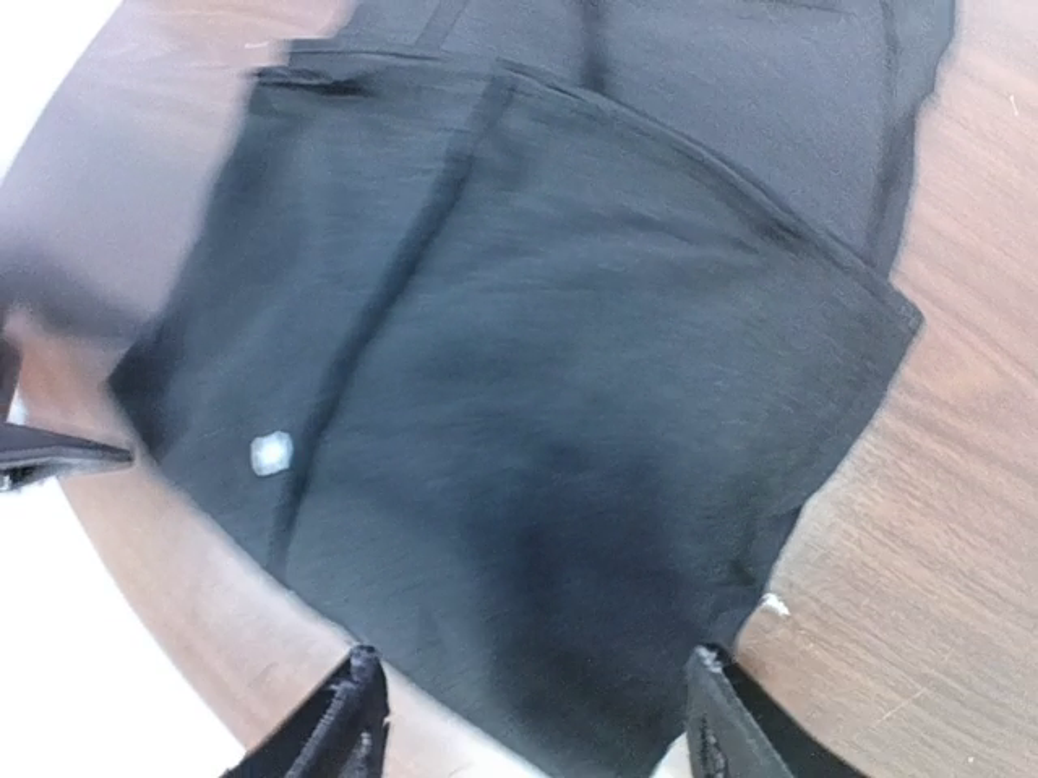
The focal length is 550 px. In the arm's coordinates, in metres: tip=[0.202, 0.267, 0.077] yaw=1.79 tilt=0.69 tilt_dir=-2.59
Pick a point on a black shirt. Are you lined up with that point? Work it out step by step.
Black shirt: pixel (568, 359)
Going straight down, the gripper lands at: (593, 616)
Gap right in the picture ≈ -0.004 m
Gap up in the picture ≈ 0.078 m
Picture right, in the arm's axes = (cos(yaw), sin(yaw)) = (cos(1.79), sin(1.79)) = (-0.217, 0.976)
Picture up, in the arm's axes = (-sin(yaw), cos(yaw)) = (-0.976, -0.217)
Move = gap right × picture right + gap up × picture up = -0.004 × (-0.217, 0.976) + 0.078 × (-0.976, -0.217) = (-0.075, -0.021) m
Goal = tip + move = (0.202, 0.267) + (-0.075, -0.021) = (0.127, 0.246) m
Distance to move = √((-0.075)² + (-0.021)²) = 0.078 m
Lined up (within 0.02 m)? 0.078 ≥ 0.02, so no
